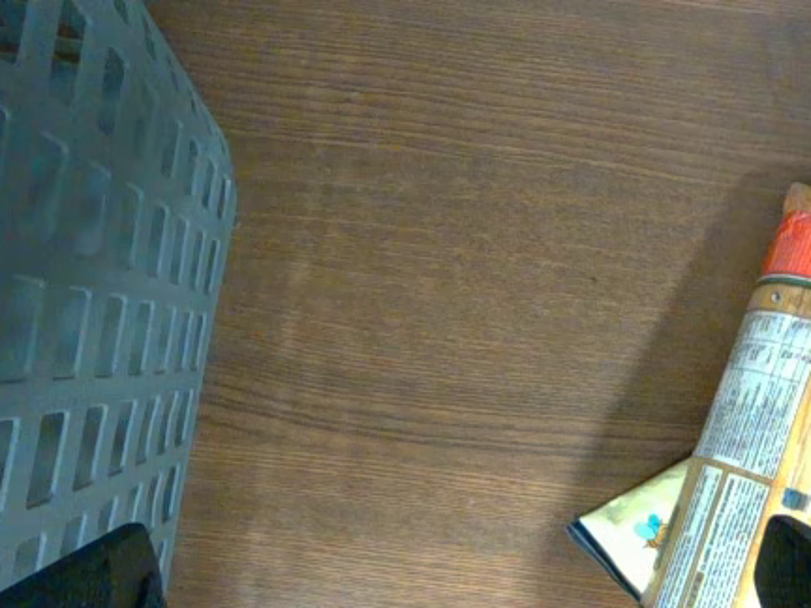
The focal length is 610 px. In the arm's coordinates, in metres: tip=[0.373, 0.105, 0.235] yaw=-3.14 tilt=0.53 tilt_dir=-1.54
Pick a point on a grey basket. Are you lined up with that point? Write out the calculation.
Grey basket: pixel (49, 188)
Spot straight below the gripper: (466, 431)
Gap right in the picture ≈ -0.112 m
Gap up in the picture ≈ 0.077 m
Picture right, in the arm's axes = (cos(yaw), sin(yaw)) = (cos(-3.14), sin(-3.14)) = (-1.000, -0.002)
Picture up, in the arm's axes = (-sin(yaw), cos(yaw)) = (0.002, -1.000)
Move = gap right × picture right + gap up × picture up = -0.112 × (-1.000, -0.002) + 0.077 × (0.002, -1.000) = (0.112, -0.077) m
Target = tip + move = (0.373, 0.105) + (0.112, -0.077) = (0.485, 0.028) m
Distance to move = √(0.112² + (-0.077)²) = 0.136 m
Lined up (within 0.02 m)? 0.136 ≥ 0.02, so no
